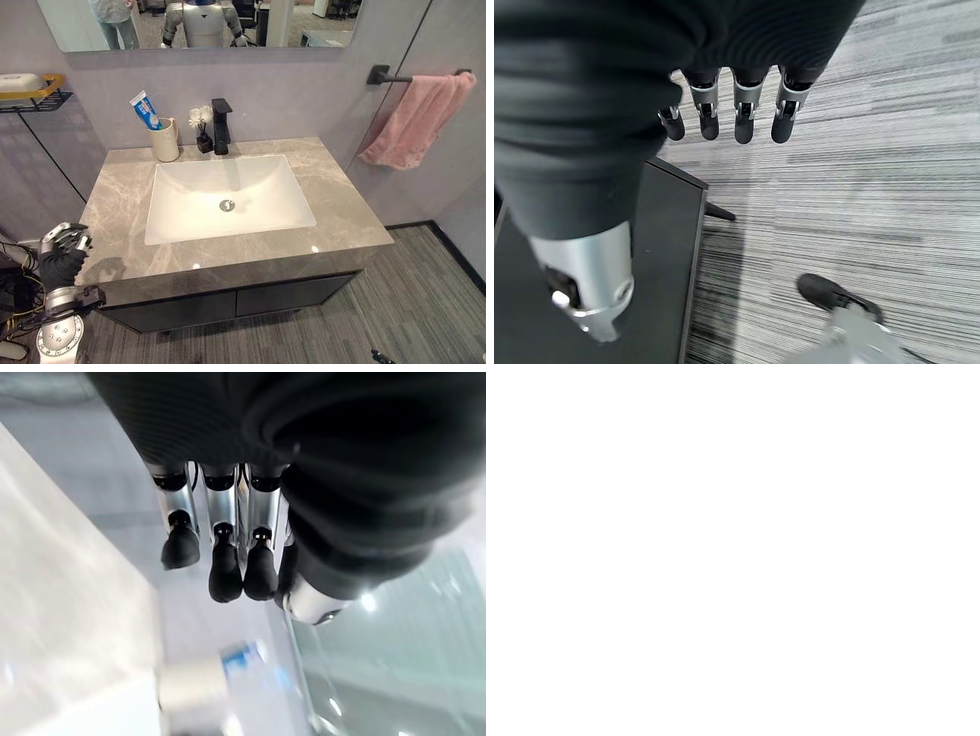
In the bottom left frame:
Of the spot at pixel column 146, row 455 and the spot at pixel column 274, row 507, which is a longer way from the camera?
A. the spot at pixel column 146, row 455
B. the spot at pixel column 274, row 507
B
please estimate depth for the spot at pixel column 237, row 529
A. 0.14 metres
B. 0.09 metres
C. 0.23 metres
D. 0.37 metres
A
Depth-wise, the spot at pixel column 175, row 544 or the spot at pixel column 153, row 437: which comes first?
A. the spot at pixel column 153, row 437
B. the spot at pixel column 175, row 544
A
I want to know how far the spot at pixel column 331, row 555 is from the camera.
A. 0.02 metres
B. 0.14 metres
C. 0.04 metres
D. 0.07 metres
D
Quick one: depth of the spot at pixel column 238, row 459?
A. 0.13 metres
B. 0.02 metres
C. 0.07 metres
D. 0.04 metres
C
If you measured straight from the spot at pixel column 237, row 529 to the spot at pixel column 175, row 544 with a ruler, what would you get?
0.04 metres.
